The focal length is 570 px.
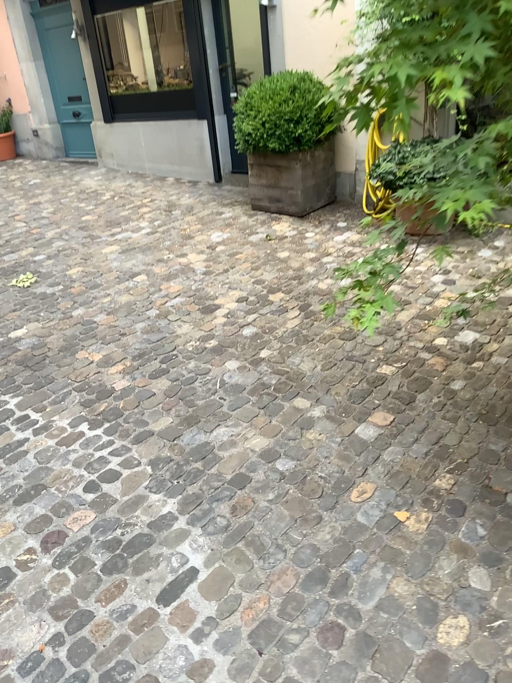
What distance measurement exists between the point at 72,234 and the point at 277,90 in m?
2.14

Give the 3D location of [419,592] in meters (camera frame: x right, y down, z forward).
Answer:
(0.48, 0.76, 1.66)

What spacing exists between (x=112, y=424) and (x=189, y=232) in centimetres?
266

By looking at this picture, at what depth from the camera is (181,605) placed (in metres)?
1.68

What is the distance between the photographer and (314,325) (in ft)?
10.5

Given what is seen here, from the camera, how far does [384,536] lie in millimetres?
1853

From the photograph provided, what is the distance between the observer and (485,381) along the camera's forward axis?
2586mm

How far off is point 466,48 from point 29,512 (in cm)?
197

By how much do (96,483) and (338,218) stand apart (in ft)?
11.2

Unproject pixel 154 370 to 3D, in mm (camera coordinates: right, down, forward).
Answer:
(-510, 187, 2889)

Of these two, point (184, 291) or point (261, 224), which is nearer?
point (184, 291)

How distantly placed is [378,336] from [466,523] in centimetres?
130

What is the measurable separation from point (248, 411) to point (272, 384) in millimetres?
228

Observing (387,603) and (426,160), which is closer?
(426,160)

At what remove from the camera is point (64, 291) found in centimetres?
389

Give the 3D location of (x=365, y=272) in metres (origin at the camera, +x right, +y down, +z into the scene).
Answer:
(0.24, -0.13, 1.23)

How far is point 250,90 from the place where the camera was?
482cm

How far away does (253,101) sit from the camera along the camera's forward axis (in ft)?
15.5

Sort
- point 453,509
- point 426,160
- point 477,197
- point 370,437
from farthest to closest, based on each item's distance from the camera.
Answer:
1. point 370,437
2. point 453,509
3. point 426,160
4. point 477,197

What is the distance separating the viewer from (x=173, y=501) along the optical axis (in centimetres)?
207

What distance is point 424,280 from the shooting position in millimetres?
3658

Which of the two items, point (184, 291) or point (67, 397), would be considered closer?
point (67, 397)

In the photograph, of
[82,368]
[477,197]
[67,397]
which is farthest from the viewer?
[82,368]
